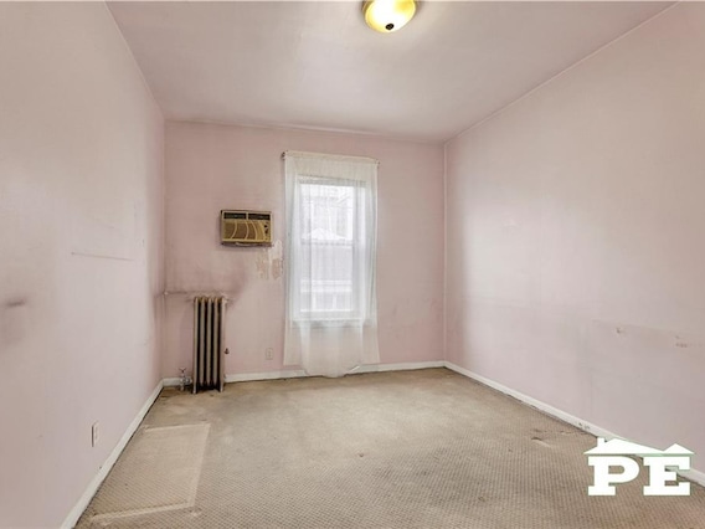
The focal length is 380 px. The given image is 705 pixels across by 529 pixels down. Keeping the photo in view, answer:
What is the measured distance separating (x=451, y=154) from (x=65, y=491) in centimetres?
418

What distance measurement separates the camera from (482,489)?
1.90 metres

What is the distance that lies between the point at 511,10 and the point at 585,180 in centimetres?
121

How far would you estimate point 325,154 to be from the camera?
390 centimetres

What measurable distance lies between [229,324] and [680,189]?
11.6 feet

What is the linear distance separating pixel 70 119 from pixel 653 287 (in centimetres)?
309

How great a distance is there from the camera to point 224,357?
355 centimetres

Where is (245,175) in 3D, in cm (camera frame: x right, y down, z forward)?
(-108, -89, 375)

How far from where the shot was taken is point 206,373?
135 inches

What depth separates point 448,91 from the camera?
3.09 meters

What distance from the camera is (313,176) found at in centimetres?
385

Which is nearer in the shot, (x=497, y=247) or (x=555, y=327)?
(x=555, y=327)

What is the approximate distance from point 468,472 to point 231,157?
3.31 metres

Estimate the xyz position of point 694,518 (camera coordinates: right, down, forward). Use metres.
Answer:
(1.52, 1.13, 1.72)

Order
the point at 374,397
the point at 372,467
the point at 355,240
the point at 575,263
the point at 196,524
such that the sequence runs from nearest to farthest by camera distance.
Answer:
1. the point at 196,524
2. the point at 372,467
3. the point at 575,263
4. the point at 374,397
5. the point at 355,240

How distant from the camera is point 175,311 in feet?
11.7

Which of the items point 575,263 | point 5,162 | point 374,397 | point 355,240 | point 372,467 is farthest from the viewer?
point 355,240

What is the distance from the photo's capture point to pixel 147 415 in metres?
2.78

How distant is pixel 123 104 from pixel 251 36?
35.6 inches

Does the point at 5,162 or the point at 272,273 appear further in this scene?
the point at 272,273

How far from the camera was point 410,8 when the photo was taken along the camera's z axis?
201 centimetres

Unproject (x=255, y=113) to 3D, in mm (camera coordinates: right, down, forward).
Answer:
(-903, -1396, 3453)

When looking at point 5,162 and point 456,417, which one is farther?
point 456,417
